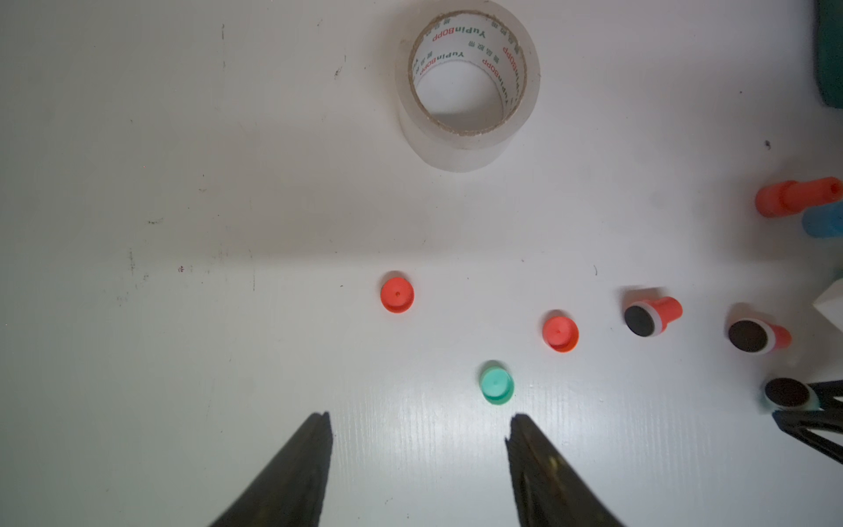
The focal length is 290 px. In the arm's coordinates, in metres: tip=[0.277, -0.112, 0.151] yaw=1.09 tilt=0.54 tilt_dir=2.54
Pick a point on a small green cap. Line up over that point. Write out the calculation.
Small green cap: pixel (496, 381)
Spot straight below the gripper: (408, 342)
Offset right in the image ≈ 0.069 m
Offset up in the image ≈ -0.029 m
Image right, in the arm's axes = (cos(yaw), sin(yaw)) = (cos(1.09), sin(1.09)) = (0.462, 0.887)
Image up, in the arm's axes = (-sin(yaw), cos(yaw)) = (-0.887, 0.462)
Move = offset right · image right + offset up · image up = 0.069 · (0.462, 0.887) + (-0.029) · (-0.887, 0.462) = (0.058, 0.048) m
Target = tip + move = (0.277, -0.112) + (0.058, 0.048) = (0.335, -0.064) m
Length of the move = √(0.058² + 0.048²) = 0.075 m
Lined up before moving (within 0.02 m)? 0.075 ≥ 0.02, so no
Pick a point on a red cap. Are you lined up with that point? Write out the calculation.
Red cap: pixel (396, 291)
Spot straight below the gripper: (408, 342)
Offset right in the image ≈ -0.009 m
Offset up in the image ≈ 0.038 m
Image right, in the arm's axes = (cos(yaw), sin(yaw)) = (cos(1.09), sin(1.09)) = (0.462, 0.887)
Image up, in the arm's axes = (-sin(yaw), cos(yaw)) = (-0.887, 0.462)
Move = offset right · image right + offset up · image up = -0.009 · (0.462, 0.887) + 0.038 · (-0.887, 0.462) = (-0.038, 0.010) m
Target = tip + move = (0.277, -0.112) + (-0.038, 0.010) = (0.239, -0.102) m
Length of the move = √((-0.038)² + 0.010²) = 0.039 m
Lined up (within 0.02 m)? 0.039 ≥ 0.02, so no
